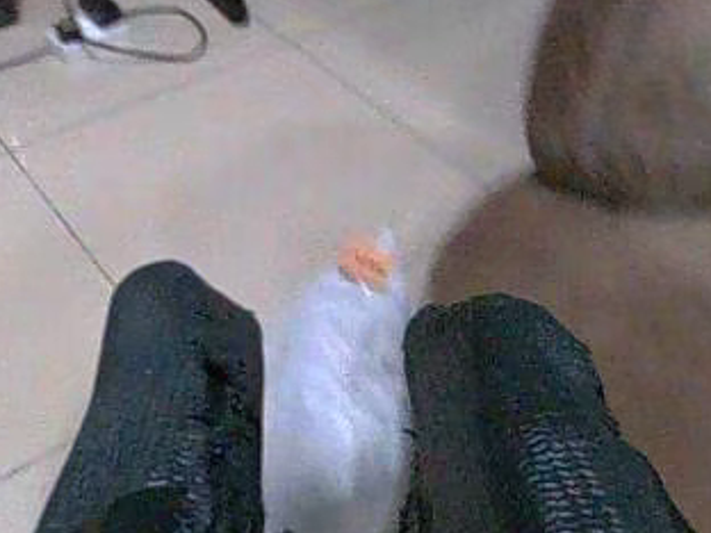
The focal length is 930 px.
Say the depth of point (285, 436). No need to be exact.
65 cm
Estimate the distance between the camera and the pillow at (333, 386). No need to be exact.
64 cm
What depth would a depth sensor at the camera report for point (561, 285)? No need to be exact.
68 cm
